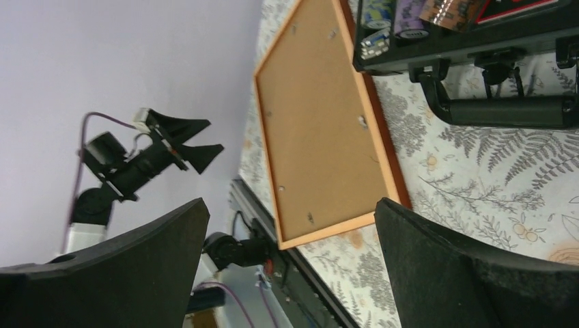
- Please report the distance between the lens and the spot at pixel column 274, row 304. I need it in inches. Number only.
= 26.5
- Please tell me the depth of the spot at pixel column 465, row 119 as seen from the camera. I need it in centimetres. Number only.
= 28.1
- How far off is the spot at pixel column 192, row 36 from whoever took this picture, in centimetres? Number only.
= 73.7
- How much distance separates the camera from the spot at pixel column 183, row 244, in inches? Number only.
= 4.6
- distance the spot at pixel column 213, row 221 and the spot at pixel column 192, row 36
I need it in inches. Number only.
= 22.1
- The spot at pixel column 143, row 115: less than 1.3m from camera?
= yes
